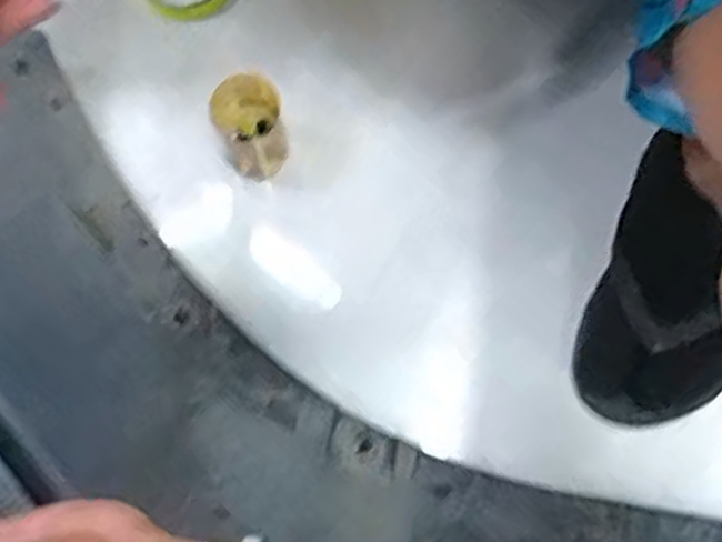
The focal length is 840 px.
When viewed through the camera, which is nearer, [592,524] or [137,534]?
[137,534]

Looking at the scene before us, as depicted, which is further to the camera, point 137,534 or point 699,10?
point 699,10

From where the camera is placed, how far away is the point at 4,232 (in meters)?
0.59

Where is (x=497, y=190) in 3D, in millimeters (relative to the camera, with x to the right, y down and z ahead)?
(105, -63, 660)

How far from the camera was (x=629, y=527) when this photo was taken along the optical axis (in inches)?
24.03

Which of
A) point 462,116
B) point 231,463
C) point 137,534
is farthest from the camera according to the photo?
point 462,116

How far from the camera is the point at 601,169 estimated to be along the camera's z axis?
661 mm

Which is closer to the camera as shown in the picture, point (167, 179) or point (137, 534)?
point (137, 534)

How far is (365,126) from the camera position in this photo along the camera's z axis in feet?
2.19

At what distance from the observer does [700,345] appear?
0.61 m

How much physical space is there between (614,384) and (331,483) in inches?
8.33

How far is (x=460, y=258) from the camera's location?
0.65 metres

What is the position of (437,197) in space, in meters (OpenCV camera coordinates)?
(0.058, -0.058, 0.657)

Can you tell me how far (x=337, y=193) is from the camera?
65.1 centimetres

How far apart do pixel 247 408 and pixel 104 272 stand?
0.476 ft

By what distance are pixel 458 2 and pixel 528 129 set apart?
0.12m

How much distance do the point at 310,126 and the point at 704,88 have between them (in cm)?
32.3

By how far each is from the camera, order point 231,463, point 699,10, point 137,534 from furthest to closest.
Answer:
point 231,463 → point 699,10 → point 137,534

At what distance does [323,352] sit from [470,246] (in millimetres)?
139

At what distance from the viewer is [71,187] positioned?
2.031ft

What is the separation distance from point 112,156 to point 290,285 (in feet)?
0.57

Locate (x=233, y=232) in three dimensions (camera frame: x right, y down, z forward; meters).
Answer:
(-0.098, -0.029, 0.634)

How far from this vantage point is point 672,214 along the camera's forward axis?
59.4 cm
